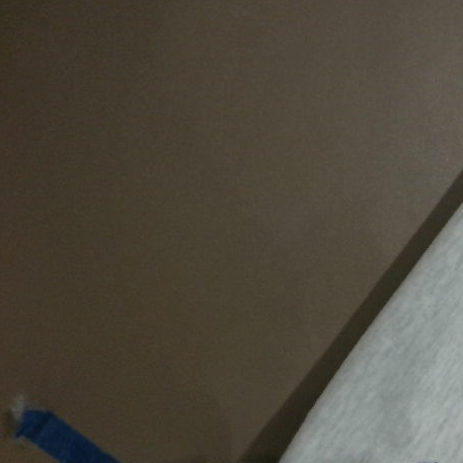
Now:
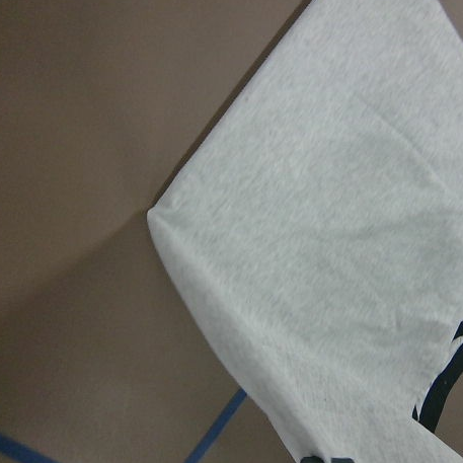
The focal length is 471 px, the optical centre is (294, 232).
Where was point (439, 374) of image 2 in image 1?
out of view
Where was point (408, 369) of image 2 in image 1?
out of view
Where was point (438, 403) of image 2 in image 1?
out of view
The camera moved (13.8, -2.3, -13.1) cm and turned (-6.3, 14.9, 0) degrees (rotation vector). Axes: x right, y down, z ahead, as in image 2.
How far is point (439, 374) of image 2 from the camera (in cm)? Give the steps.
Match in image 1: out of view, so can't triangulate
Depth by eye ≈ 49.7 cm
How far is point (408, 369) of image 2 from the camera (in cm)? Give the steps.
Match in image 1: out of view, so can't triangulate
Depth by eye ≈ 47.3 cm
